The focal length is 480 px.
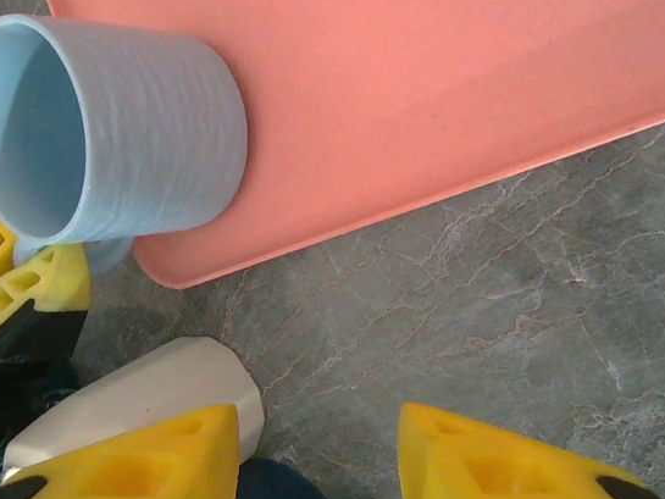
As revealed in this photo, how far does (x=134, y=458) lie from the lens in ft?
0.23

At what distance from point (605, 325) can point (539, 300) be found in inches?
0.97

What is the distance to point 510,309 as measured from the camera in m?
0.20

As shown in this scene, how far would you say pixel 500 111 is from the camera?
18.7cm

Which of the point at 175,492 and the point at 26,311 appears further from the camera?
the point at 26,311

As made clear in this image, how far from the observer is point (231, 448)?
0.09 metres

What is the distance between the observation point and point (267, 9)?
0.22 m

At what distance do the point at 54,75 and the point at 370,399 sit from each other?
0.21 meters

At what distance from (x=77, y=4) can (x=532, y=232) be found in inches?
11.34

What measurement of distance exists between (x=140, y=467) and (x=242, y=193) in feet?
0.63

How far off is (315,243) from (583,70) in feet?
0.44

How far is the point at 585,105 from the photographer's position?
0.17 m

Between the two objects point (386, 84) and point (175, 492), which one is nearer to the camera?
point (175, 492)

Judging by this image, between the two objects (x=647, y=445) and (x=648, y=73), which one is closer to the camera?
(x=648, y=73)

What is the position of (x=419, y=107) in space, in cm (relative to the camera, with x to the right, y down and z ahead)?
(3.6, -6.0, 20.1)

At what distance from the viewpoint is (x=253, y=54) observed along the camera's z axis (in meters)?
0.23

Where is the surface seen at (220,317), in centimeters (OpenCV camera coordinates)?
(-6.6, 4.0, 27.8)

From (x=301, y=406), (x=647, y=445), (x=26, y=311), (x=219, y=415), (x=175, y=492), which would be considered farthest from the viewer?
(x=301, y=406)

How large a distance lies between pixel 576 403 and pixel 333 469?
0.429 ft

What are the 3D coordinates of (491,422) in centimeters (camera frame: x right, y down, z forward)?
(7.0, 7.6, 21.2)

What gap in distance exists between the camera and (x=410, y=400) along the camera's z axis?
228 millimetres

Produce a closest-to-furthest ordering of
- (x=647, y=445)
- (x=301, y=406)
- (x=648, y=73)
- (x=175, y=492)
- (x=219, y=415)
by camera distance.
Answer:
(x=175, y=492) → (x=219, y=415) → (x=648, y=73) → (x=647, y=445) → (x=301, y=406)

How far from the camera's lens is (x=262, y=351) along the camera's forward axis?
0.27 m
